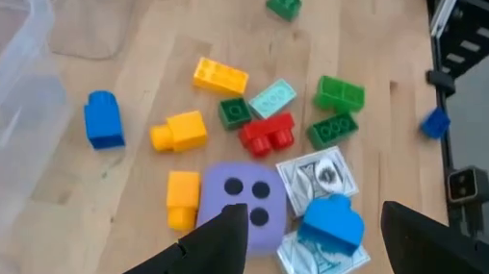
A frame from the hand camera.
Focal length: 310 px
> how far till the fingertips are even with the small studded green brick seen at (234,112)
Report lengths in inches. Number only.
11.2
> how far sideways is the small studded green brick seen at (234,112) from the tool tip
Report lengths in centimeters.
left: 7.3
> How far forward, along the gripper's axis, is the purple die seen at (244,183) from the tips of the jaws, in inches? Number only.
6.5
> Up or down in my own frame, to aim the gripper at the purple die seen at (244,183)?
down
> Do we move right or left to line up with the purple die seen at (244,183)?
left
